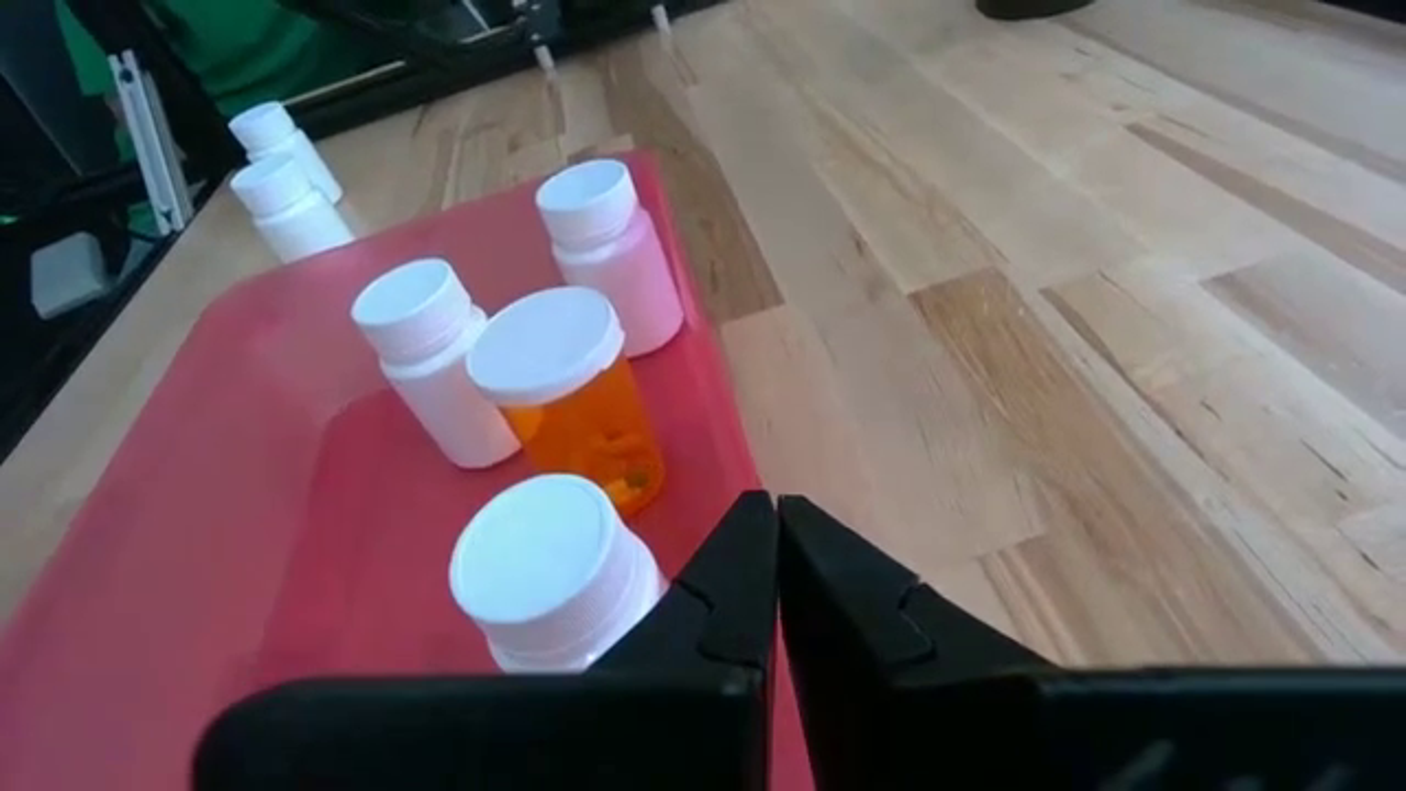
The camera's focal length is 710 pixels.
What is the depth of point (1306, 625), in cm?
16.4
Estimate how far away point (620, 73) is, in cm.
57.5
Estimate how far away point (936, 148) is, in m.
0.362
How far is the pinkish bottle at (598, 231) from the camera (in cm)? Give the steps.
Physical span ≈ 7.7 cm
Edge pixels: (569, 167), (653, 348)
Span in the image = √((653 − 569)² + (348 − 167)²) = 200 px
Depth = focal length × physical span / span in the image = 710 × 7.7 / 200 = 27.3 cm
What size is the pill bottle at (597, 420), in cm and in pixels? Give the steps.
Physical span ≈ 7.6 cm
Edge pixels: (514, 304), (652, 497)
Span in the image = √((652 − 514)² + (497 − 304)²) = 237 px
